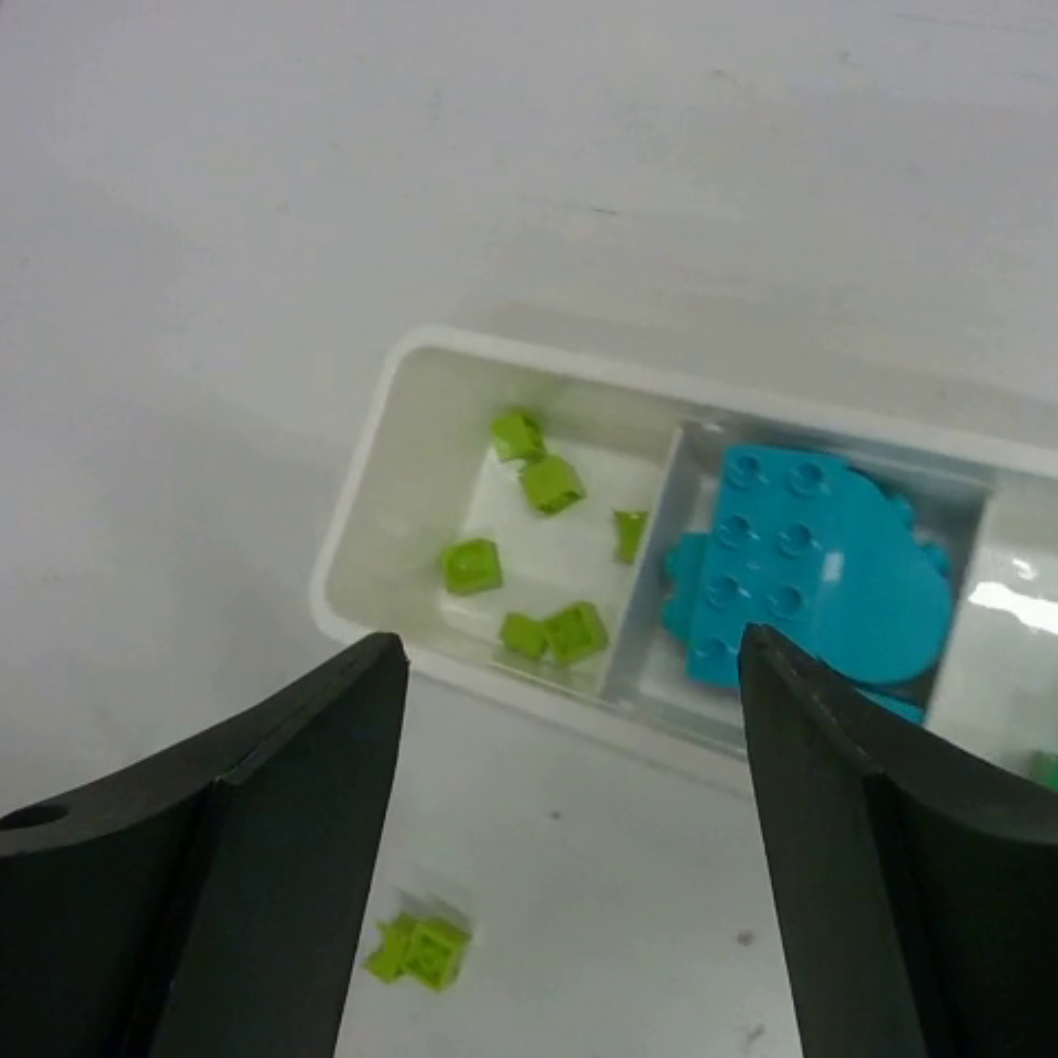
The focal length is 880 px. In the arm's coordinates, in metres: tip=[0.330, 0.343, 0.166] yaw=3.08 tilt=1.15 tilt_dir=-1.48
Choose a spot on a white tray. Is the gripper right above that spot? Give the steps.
White tray: at (1050, 534)
Going straight down, the gripper lands at: (686, 685)
Offset right in the image ~ 0.095 m
Offset up in the image ~ 0.041 m
Image right, in the arm's axes = (cos(yaw), sin(yaw)) = (cos(3.08), sin(3.08)) = (-0.998, 0.062)
Image up, in the arm's axes = (-sin(yaw), cos(yaw)) = (-0.062, -0.998)
Move = offset right * image right + offset up * image up = 0.095 * (-0.998, 0.062) + 0.041 * (-0.062, -0.998) = (-0.097, -0.035) m
Target = tip + move = (0.330, 0.343) + (-0.097, -0.035) = (0.233, 0.308) m
Distance to move = sqrt((-0.097)**2 + (-0.035)**2) = 0.103 m
Lined up (within 0.02 m)? 0.103 >= 0.02, so no
